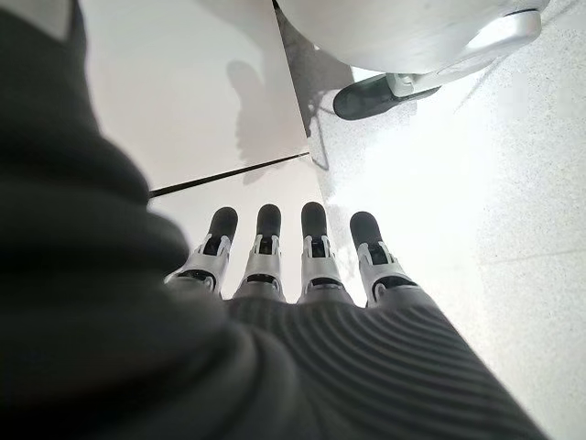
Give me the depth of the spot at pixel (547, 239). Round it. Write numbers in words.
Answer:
twenty inches
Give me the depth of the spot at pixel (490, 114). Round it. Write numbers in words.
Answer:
nineteen inches
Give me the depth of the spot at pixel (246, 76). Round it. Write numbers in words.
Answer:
thirteen inches
